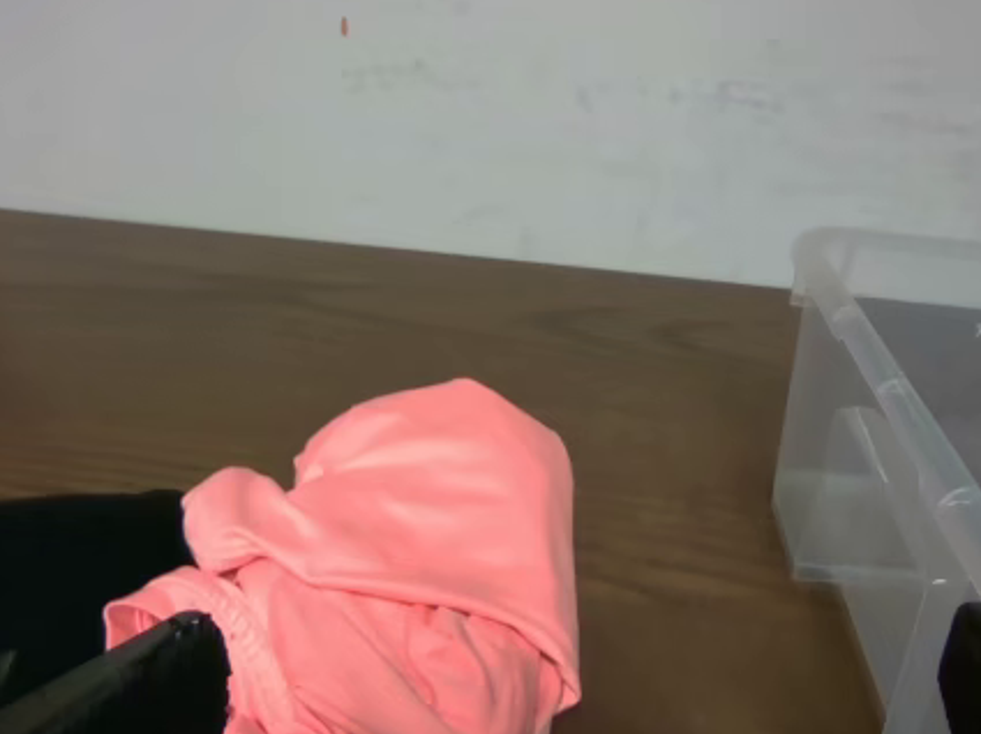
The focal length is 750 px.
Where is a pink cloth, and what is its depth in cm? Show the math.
Pixel: (382, 580)
Opposite edges: (116, 600), (572, 584)
Span in pixels = √((572 − 116)² + (600 − 584)²) = 456 px
Actual span ≈ 15.1 cm
Distance from the camera = focal length × actual span ÷ span in pixels = 750 × 15.1 ÷ 456 = 24.8 cm
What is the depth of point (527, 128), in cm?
56.2
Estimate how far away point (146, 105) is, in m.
0.57
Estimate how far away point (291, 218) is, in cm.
61.1
